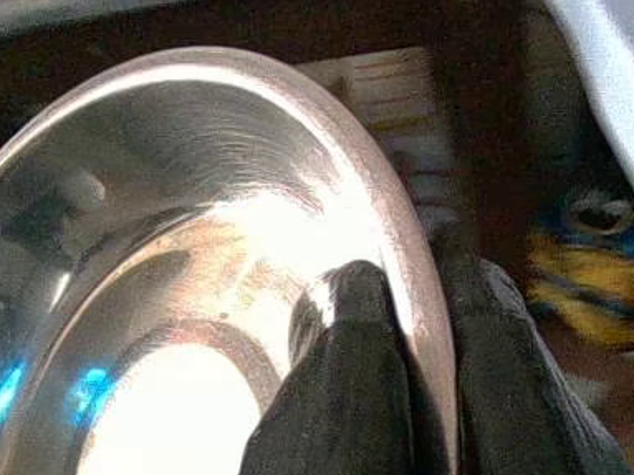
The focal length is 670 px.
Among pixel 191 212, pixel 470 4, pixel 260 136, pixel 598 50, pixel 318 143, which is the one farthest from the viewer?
pixel 470 4

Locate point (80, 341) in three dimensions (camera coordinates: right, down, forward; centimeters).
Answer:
(-6.2, 2.7, 17.9)

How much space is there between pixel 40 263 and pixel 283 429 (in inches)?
5.07

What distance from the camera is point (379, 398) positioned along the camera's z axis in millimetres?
66

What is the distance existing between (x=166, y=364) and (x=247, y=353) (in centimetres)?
2.7

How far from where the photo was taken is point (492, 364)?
68mm

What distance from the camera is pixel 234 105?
0.409 ft

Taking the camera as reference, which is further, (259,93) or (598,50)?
(598,50)

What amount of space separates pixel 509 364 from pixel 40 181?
0.426ft

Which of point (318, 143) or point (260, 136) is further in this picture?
point (260, 136)

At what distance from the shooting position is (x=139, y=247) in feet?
0.57

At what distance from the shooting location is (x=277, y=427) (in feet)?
0.22

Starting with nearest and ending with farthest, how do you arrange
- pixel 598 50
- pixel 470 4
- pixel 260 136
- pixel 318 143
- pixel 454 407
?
1. pixel 454 407
2. pixel 318 143
3. pixel 260 136
4. pixel 598 50
5. pixel 470 4

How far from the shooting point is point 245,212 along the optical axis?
0.493 ft

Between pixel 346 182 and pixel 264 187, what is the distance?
49mm

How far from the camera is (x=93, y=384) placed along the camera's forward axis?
0.17 m

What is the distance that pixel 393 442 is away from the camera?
0.06 metres

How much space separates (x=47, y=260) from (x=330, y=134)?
0.11 m

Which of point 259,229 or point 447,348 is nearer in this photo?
point 447,348

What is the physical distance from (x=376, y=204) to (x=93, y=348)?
115 millimetres

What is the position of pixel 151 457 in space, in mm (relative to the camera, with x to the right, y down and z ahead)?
(-37, 49, 152)

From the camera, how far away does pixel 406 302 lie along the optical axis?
79mm

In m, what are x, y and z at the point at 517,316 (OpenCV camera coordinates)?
(0.023, 0.009, 0.075)
